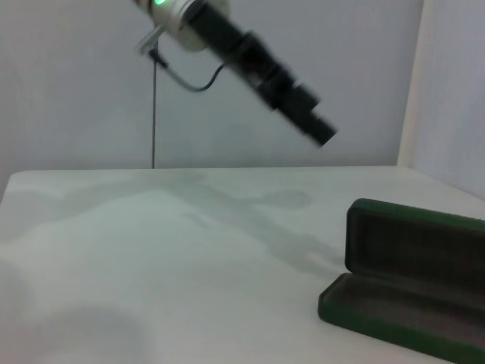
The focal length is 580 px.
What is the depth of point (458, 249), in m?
0.427
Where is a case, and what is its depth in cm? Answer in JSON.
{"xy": [413, 293], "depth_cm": 46.1}
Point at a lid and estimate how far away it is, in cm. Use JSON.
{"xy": [395, 241], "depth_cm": 44.7}
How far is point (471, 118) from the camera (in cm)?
75.9
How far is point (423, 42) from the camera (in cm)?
84.0
